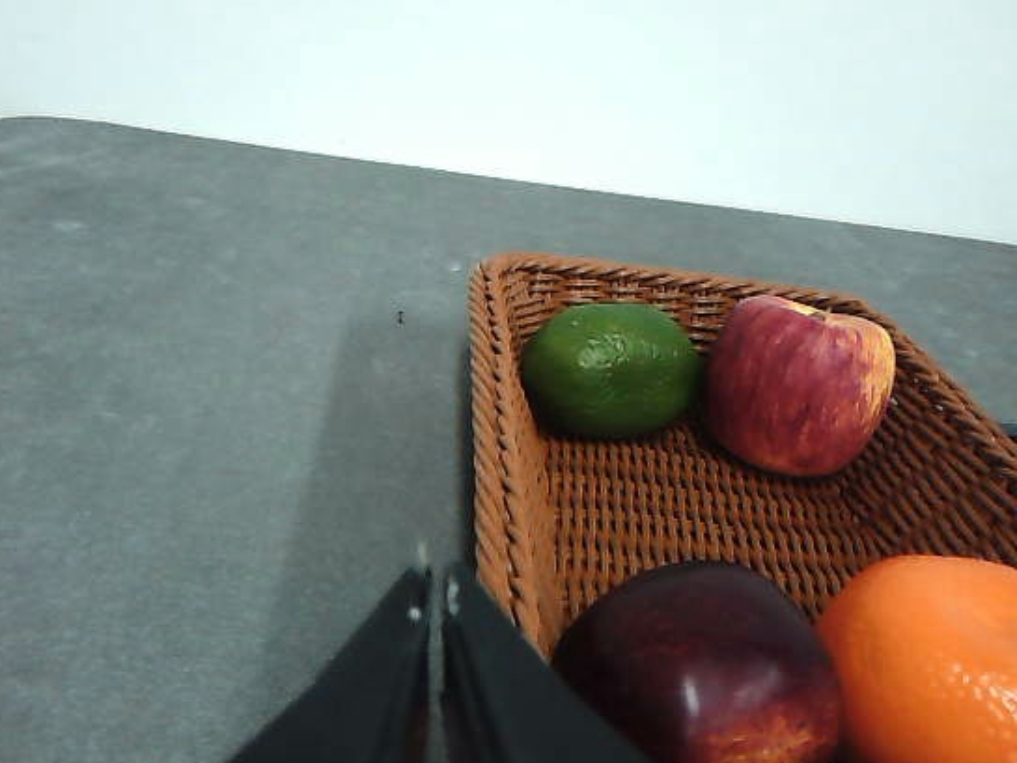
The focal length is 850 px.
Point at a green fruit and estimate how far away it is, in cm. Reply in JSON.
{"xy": [614, 366], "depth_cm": 34.2}
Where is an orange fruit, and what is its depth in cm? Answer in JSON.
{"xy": [928, 683], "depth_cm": 20.6}
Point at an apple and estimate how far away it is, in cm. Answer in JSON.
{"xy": [795, 385], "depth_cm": 32.9}
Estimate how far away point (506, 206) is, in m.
0.669
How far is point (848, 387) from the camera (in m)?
0.328
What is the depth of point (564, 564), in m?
0.299
